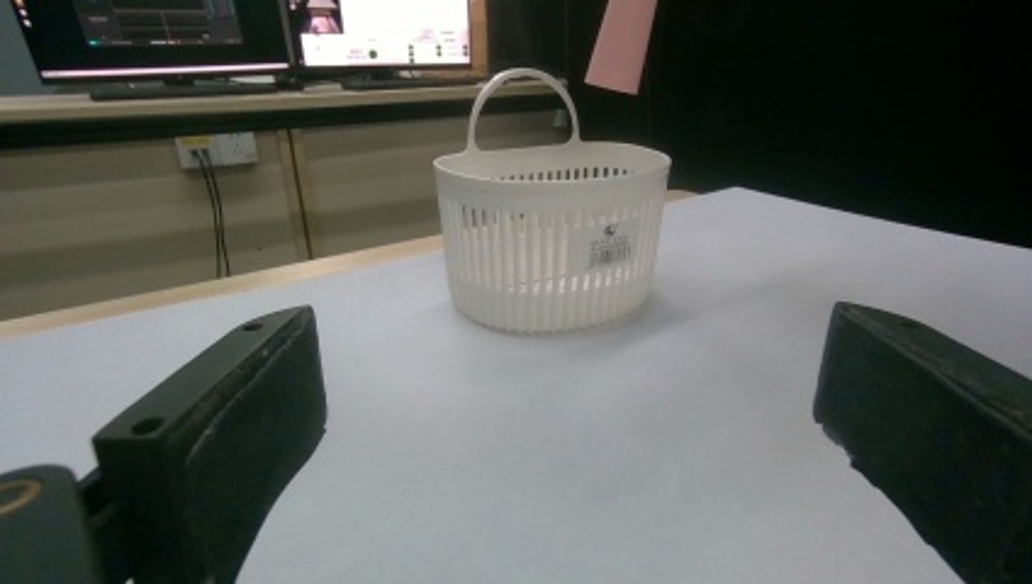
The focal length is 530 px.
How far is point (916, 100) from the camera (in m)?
0.85
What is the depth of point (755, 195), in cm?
64.4
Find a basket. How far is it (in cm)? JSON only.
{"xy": [548, 208], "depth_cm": 29.7}
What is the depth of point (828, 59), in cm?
96.8
